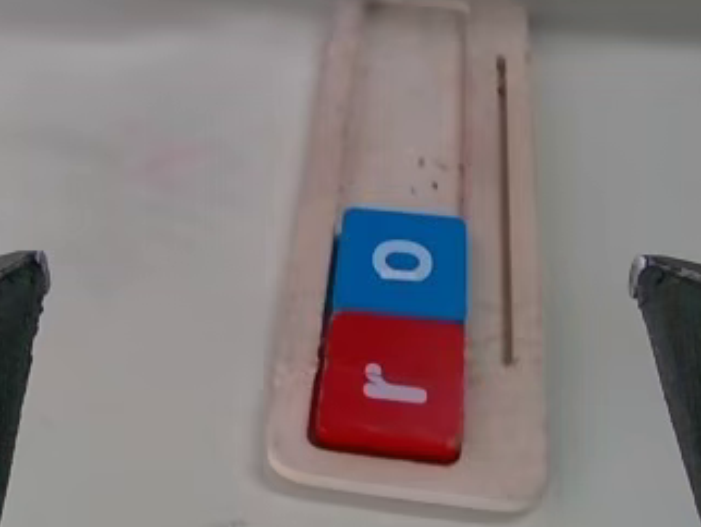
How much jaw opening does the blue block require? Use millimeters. 30 millimetres
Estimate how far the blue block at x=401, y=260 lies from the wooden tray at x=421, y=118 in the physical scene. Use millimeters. 55 millimetres
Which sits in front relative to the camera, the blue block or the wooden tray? the blue block
